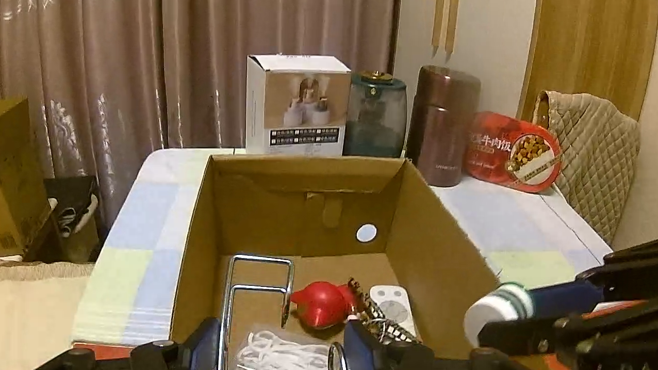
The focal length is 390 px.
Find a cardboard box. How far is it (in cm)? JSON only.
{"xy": [295, 95], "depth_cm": 52.7}
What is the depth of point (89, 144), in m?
1.52
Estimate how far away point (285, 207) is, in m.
0.42
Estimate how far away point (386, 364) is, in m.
0.10
